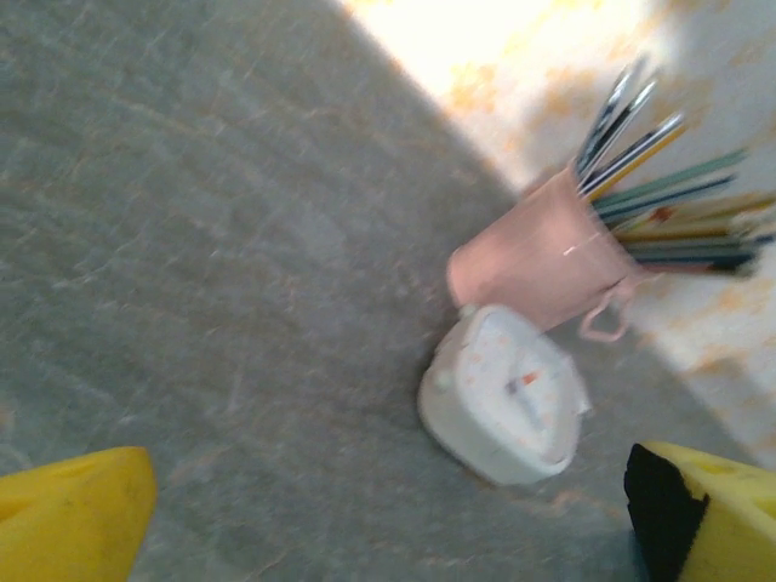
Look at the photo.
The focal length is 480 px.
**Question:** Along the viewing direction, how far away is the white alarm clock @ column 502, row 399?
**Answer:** 27.4 centimetres.

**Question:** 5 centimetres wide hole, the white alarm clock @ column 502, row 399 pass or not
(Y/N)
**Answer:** N.

